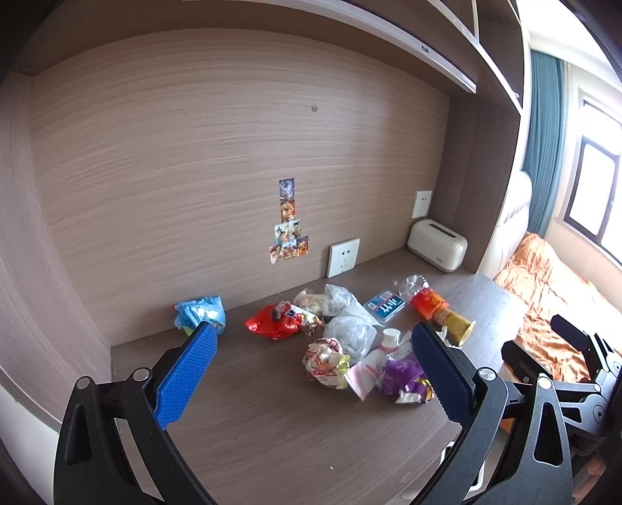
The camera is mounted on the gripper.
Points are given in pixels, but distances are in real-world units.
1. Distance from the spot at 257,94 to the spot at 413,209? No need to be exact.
~52 cm
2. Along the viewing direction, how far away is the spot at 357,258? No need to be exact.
~59 cm
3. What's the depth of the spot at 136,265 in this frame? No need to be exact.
~29 cm
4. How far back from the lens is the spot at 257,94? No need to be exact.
~27 cm
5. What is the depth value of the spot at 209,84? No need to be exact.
~23 cm
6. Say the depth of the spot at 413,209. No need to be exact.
~63 cm
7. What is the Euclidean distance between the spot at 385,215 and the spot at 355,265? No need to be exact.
~15 cm
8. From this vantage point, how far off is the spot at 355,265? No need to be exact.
~60 cm
